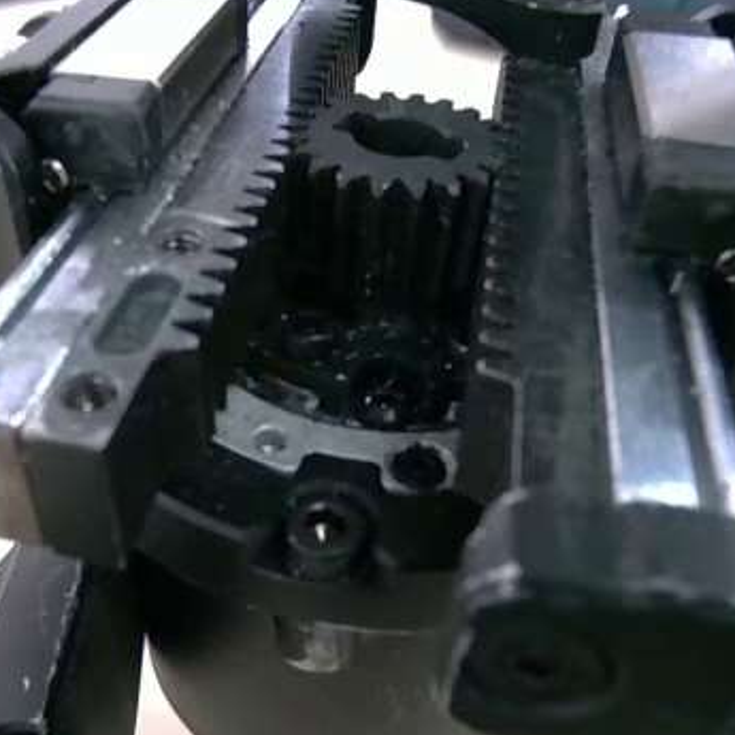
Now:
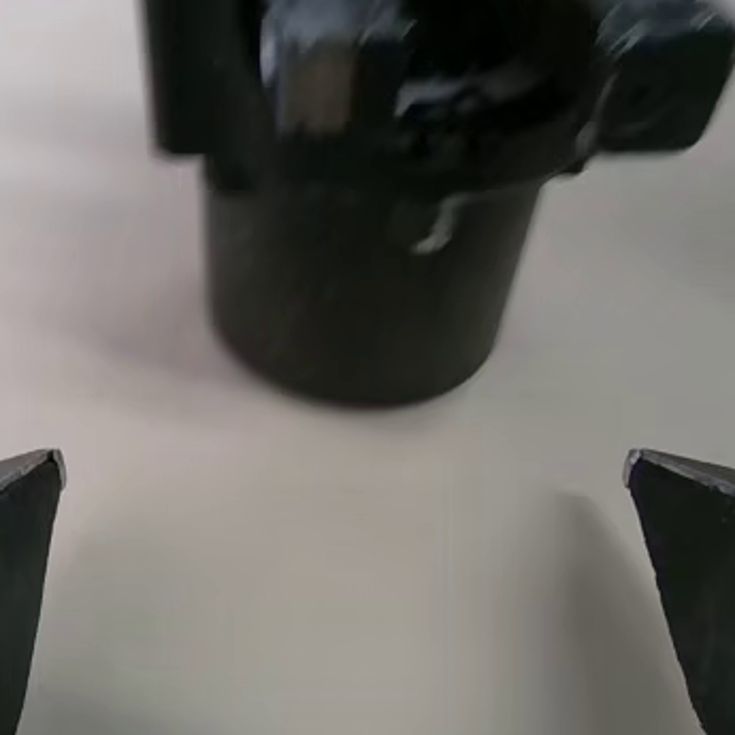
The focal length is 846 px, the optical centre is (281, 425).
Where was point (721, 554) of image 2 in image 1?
on the gripper
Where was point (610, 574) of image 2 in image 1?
out of view
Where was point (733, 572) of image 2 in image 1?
on the gripper
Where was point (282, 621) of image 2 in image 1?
out of view
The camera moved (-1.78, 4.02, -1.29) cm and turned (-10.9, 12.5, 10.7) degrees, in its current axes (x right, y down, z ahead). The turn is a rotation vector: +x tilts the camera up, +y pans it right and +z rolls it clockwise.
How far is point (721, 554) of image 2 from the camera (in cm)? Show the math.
In image 1: it moves with the camera, so can't triangulate
Depth ≈ 8.1 cm
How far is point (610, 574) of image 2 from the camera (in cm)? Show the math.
In image 1: out of view, so can't triangulate
Depth ≈ 10.5 cm
